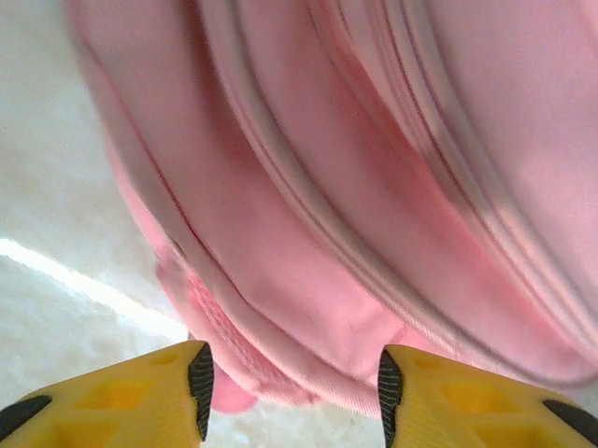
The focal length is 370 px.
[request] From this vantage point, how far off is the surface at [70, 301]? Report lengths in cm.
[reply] Looks like 17.3 centimetres.
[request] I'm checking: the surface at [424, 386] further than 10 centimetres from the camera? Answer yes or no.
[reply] No.
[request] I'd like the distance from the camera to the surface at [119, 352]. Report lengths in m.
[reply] The camera is 0.191 metres from the surface at [119, 352].
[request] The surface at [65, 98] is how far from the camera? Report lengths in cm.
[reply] That's 14.5 centimetres.
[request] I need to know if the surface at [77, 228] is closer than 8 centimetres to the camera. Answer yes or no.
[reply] No.
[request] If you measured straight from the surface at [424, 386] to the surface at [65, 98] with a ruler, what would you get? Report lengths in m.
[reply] approx 0.161 metres
